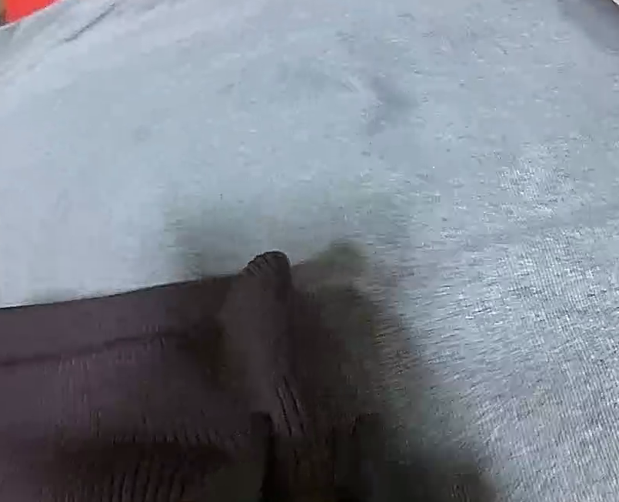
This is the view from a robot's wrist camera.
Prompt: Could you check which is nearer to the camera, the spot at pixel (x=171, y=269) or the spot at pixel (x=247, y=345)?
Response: spot at pixel (x=247, y=345)

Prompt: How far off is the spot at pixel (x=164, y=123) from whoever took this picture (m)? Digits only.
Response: 0.241

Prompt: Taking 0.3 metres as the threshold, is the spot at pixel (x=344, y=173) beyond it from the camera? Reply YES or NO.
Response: NO.

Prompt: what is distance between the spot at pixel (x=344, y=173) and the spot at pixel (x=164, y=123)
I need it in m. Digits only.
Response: 0.113

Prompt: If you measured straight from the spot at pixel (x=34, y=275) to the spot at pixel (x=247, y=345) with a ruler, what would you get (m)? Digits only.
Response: 0.139

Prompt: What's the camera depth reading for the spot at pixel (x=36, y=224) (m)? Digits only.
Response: 0.230

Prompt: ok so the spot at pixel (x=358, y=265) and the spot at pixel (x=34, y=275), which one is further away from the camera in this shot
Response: spot at pixel (x=34, y=275)

